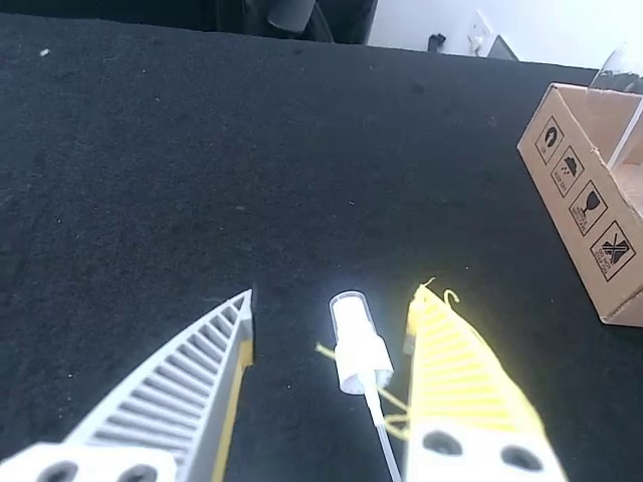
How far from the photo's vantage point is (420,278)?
0.814ft

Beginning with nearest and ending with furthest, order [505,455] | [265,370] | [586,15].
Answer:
[505,455] < [265,370] < [586,15]

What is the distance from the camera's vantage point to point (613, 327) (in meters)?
0.241

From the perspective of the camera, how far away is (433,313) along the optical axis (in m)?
0.111

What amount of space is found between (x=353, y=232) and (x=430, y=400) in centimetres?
17.8

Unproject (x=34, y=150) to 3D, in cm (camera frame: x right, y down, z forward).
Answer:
(-16.9, -5.2, 28.0)

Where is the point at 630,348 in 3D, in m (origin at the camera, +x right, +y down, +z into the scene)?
(0.164, 0.058, 0.233)

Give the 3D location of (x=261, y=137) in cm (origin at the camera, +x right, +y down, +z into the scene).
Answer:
(-3.4, -6.9, 31.7)

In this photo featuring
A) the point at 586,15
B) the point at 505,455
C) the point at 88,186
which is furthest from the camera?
the point at 586,15

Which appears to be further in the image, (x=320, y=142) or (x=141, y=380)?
(x=320, y=142)

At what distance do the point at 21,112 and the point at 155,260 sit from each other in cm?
16.1

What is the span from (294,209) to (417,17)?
165.8cm

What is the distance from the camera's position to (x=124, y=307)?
0.706ft

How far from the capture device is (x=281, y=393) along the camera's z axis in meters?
0.196

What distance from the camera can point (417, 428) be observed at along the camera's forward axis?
81 mm

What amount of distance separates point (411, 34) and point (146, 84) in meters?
1.604

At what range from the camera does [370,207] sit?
282mm

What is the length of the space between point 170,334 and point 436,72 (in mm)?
331

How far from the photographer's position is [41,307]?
20.9cm

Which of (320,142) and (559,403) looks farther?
(320,142)

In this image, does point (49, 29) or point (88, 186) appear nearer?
point (88, 186)

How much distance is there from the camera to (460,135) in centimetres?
34.9

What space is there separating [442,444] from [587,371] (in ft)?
0.605
